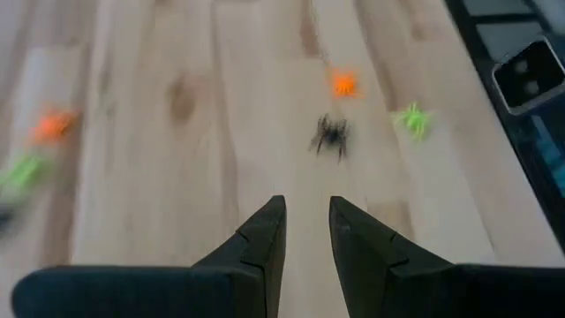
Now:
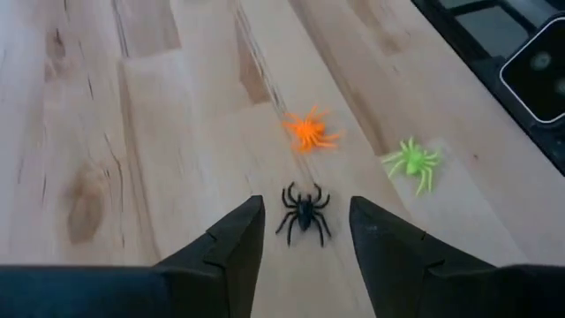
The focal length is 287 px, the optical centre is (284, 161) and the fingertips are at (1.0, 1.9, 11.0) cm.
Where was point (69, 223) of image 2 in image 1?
[171, 112]
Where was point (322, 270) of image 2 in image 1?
[336, 177]
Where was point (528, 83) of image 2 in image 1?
[510, 82]
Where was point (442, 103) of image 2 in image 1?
[445, 84]
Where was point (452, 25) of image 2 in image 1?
[471, 30]
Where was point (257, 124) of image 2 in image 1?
[308, 69]
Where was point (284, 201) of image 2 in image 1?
[319, 126]
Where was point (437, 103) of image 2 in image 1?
[441, 83]
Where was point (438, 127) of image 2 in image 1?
[437, 101]
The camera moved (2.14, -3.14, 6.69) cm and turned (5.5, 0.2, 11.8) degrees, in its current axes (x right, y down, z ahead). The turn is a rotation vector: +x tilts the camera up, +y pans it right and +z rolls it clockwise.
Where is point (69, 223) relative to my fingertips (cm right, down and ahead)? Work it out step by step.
In image 1: (171, 112)
Lens distortion: small
Without the rotation = (171, 112) rotated by (-5.5, -0.2, -11.8) degrees = (166, 164)
Parallax in x = 166 - 69 = 97 px
Pixels from centre = 166 - 284 = -118 px
Depth = (focal length * move right - pixels from centre * move ahead) / parallax = (287 * 2.14 - (-118) * 6.69) / 97 = (614.18 - (-789.42)) / 97 = 1403.6 / 97 = 14.5 cm
Right of the camera = (x - centre x) * depth / focal length = (69 - 284) * 14.5 / 287 = -10.9 cm
Down from the camera = (y - centre y) * depth / focal length = (223 - 161) * 14.5 / 287 = 3.1 cm
Offset = (right, down, depth) - fingertips = (-10.9, 3.1, 14.5) - (1.0, 1.9, 11.0) = (-11.9, 1.2, 3.5) cm
Is that point where the fingertips would close? no
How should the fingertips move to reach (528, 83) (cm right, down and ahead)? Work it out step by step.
In image 1: (510, 82)
Lens distortion: small
Without the rotation = (510, 82) rotated by (-5.5, -0.2, -11.8) degrees = (485, 68)
Parallax in x = 485 - 528 = -43 px
Pixels from centre = 485 - 284 = 201 px
Depth = (focal length * move right - pixels from centre * move ahead) / parallax = (287 * 2.14 - 201 * 6.69) / (-43) = (614.18 - 1344.69) / (-43) = -730.51 / (-43) = 17.0 cm
Right of the camera: about 14.7 cm
Down from the camera: about -4.6 cm
Offset = (right, down, depth) - fingertips = (14.7, -4.6, 17.0) - (1.0, 1.9, 11.0) = (13.7, -6.5, 6.0) cm
Is that point where the fingertips would close? no
